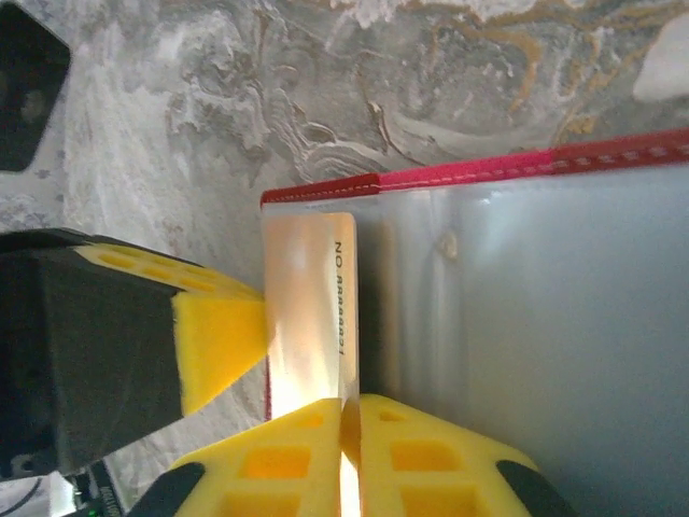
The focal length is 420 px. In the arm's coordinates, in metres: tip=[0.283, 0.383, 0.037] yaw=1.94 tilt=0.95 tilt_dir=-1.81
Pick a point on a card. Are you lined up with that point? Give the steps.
Card: at (308, 311)
Spot straight below the gripper: (408, 400)
Gap right in the picture ≈ -0.019 m
Gap up in the picture ≈ 0.022 m
Picture right, in the arm's axes = (cos(yaw), sin(yaw)) = (cos(1.94), sin(1.94)) = (-0.361, 0.933)
Picture up, in the arm's axes = (-sin(yaw), cos(yaw)) = (-0.933, -0.361)
Move = gap right * picture right + gap up * picture up = -0.019 * (-0.361, 0.933) + 0.022 * (-0.933, -0.361) = (-0.014, -0.026) m
Goal = tip + move = (0.283, 0.383) + (-0.014, -0.026) = (0.269, 0.357) m
Distance to move = sqrt((-0.014)^2 + (-0.026)^2) = 0.030 m
Lined up (within 0.02 m)? 0.030 >= 0.02, so no
